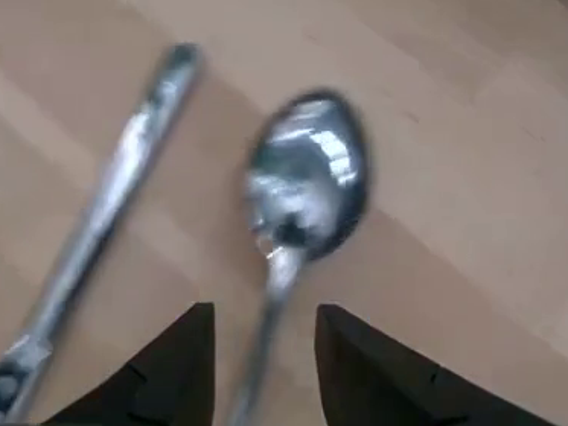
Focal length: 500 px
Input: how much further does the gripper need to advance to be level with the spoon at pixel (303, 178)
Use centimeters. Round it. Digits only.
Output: 6
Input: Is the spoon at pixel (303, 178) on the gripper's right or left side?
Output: right
